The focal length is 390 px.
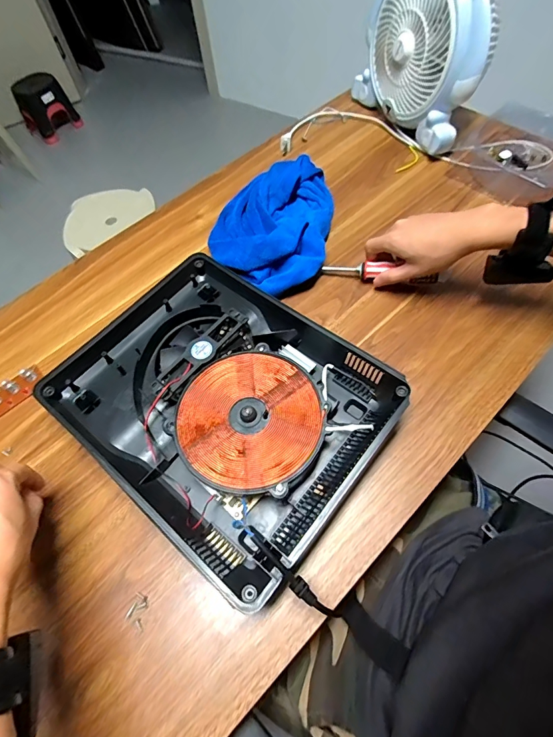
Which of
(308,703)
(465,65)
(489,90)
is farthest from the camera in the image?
(489,90)

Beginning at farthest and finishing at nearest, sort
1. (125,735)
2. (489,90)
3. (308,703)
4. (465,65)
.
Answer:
(489,90) > (465,65) > (308,703) > (125,735)

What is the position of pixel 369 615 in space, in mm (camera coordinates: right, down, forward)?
(109, 287, 457)

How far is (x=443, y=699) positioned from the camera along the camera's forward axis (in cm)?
31.8

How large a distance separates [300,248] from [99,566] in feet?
1.481

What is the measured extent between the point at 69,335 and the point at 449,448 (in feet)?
1.695

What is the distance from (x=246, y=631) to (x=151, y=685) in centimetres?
9.3

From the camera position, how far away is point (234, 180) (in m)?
0.698

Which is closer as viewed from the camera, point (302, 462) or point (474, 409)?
point (302, 462)

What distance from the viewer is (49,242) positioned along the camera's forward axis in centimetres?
215.8

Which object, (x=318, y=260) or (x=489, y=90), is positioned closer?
(x=318, y=260)

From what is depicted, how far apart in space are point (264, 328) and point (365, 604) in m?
0.355

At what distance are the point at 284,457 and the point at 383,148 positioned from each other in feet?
2.014

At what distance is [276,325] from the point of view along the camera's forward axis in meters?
0.484

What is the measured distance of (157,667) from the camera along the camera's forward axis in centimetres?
35.8

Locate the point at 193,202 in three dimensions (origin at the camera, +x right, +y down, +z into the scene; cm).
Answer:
(-14.3, -28.6, 67.4)

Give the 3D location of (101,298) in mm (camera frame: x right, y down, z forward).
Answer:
(-262, -104, 585)

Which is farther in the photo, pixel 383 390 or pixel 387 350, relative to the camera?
pixel 387 350

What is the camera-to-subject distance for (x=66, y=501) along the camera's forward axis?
43.5 cm

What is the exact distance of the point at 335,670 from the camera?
1.462 feet

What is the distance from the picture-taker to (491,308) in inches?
20.44

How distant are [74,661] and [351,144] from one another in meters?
0.839

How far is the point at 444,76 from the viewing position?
61.2 cm
